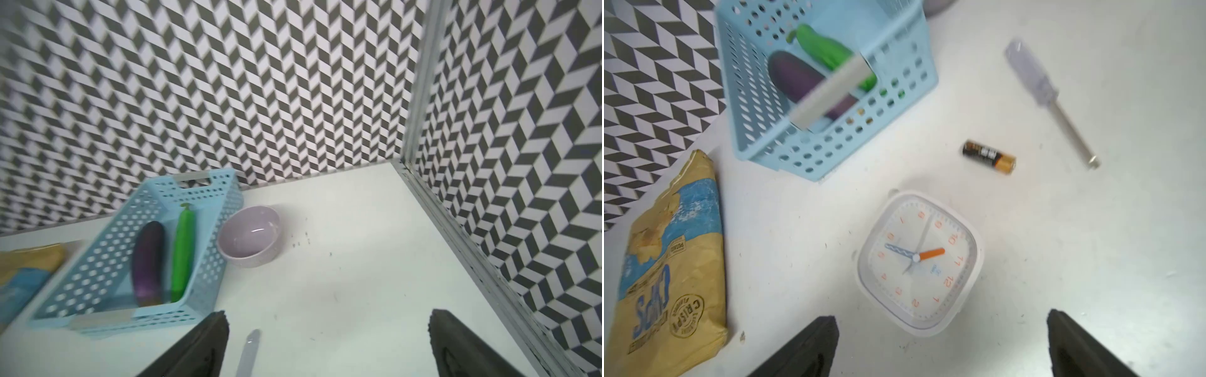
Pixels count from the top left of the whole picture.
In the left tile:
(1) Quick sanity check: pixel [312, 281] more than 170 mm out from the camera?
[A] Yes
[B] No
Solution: A
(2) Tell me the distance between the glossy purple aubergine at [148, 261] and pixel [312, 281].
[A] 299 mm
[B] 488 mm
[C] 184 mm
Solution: A
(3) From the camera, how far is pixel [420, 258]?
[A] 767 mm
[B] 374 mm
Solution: B
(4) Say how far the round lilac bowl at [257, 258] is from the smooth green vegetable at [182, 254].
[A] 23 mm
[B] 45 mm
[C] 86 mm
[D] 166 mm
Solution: D
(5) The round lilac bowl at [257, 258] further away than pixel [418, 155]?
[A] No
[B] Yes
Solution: A
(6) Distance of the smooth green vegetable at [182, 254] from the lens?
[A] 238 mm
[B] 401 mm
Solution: B
